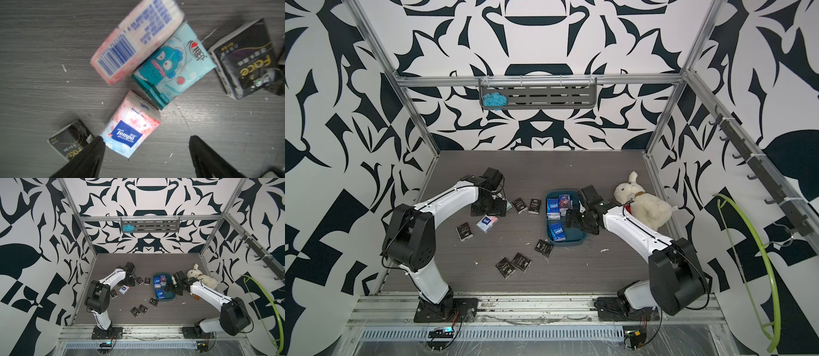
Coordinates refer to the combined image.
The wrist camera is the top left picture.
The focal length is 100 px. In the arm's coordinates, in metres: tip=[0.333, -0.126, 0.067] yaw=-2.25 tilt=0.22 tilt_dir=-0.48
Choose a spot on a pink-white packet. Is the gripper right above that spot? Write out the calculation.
Pink-white packet: pixel (131, 130)
Going straight down, the gripper lands at: (145, 124)
Error right in the image ≈ -0.018 m
Error up in the image ≈ -0.008 m
Image right, in the arm's axes = (cos(yaw), sin(yaw)) = (cos(-2.25), sin(-2.25)) = (-0.628, -0.778)
Image up, in the arm's axes = (-sin(yaw), cos(yaw)) = (0.778, -0.628)
Move = error right × image right + error up × image up = -0.018 × (-0.628, -0.778) + (-0.008) × (0.778, -0.628) = (0.005, 0.019) m
Goal = tip + move = (0.333, -0.126) + (0.005, 0.019) = (0.338, -0.107) m
Distance to move = √(0.005² + 0.019²) = 0.01965 m
Lined up (within 0.02 m)? 0.01965 < 0.02, so yes
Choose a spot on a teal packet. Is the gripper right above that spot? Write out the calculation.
Teal packet: pixel (169, 66)
Going straight down, the gripper lands at: (145, 124)
Error right in the image ≈ 0.024 m
Error up in the image ≈ 0.066 m
Image right, in the arm's axes = (cos(yaw), sin(yaw)) = (cos(-2.25), sin(-2.25)) = (-0.628, -0.778)
Image up, in the arm's axes = (-sin(yaw), cos(yaw)) = (0.778, -0.628)
Move = error right × image right + error up × image up = 0.024 × (-0.628, -0.778) + 0.066 × (0.778, -0.628) = (0.036, -0.060) m
Goal = tip + move = (0.333, -0.126) + (0.036, -0.060) = (0.369, -0.186) m
Distance to move = √(0.036² + (-0.060)²) = 0.070 m
Lined up (within 0.02 m)? 0.070 ≥ 0.02, so no
